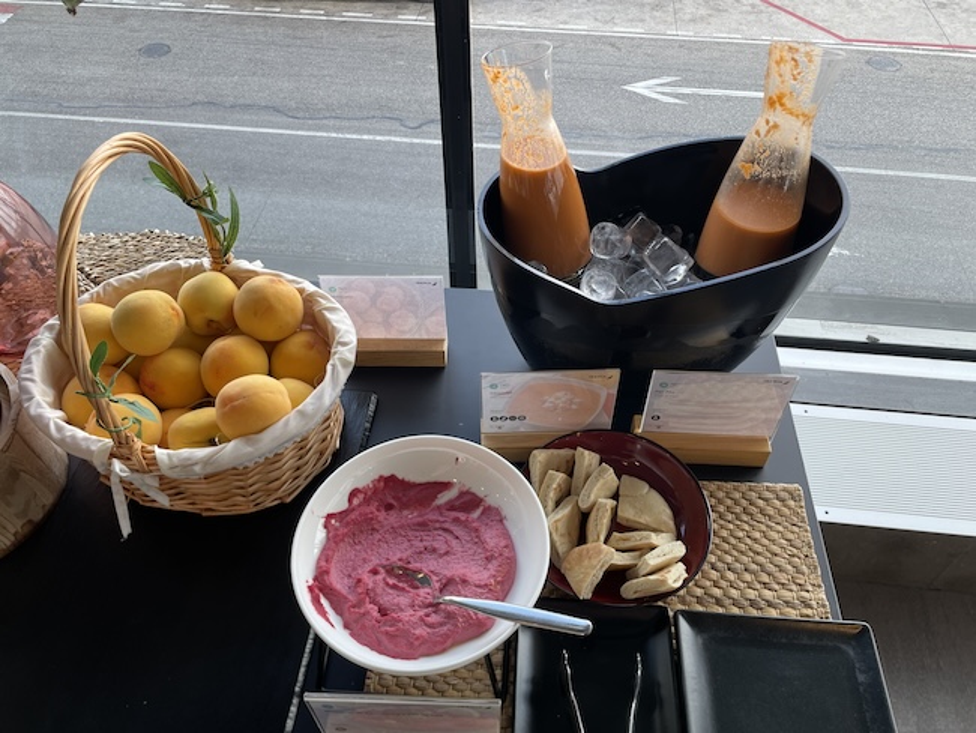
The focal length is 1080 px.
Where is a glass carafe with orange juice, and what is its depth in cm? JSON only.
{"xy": [536, 164], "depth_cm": 107.2}
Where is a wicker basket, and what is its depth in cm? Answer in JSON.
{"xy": [179, 469], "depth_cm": 92.0}
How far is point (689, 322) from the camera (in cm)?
99.3
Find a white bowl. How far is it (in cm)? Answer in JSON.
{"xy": [424, 469], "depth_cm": 101.7}
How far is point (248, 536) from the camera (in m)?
1.06
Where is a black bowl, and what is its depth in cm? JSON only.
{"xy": [676, 313], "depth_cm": 97.9}
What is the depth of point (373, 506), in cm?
99.2
